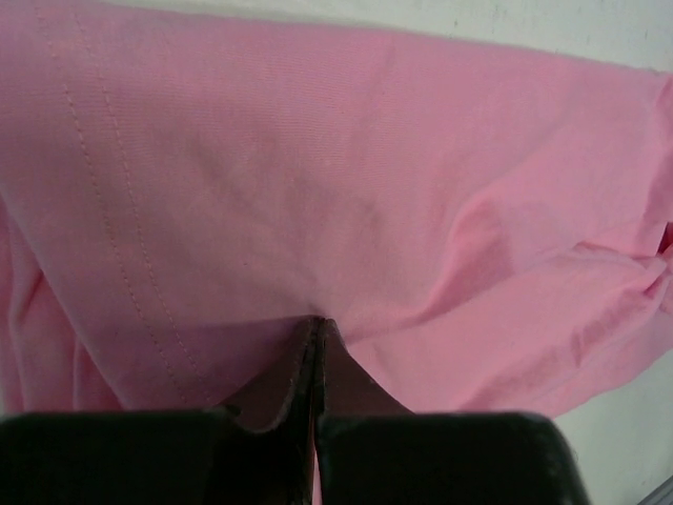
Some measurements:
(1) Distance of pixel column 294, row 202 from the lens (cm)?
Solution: About 13.0cm
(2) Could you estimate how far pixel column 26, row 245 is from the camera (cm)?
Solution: About 9.7cm
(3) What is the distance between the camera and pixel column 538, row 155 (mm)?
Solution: About 204mm
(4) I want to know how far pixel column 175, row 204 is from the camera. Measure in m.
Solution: About 0.110m
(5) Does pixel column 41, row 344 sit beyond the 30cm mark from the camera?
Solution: No
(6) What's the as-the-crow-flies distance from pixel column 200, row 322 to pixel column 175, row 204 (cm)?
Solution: About 3.6cm
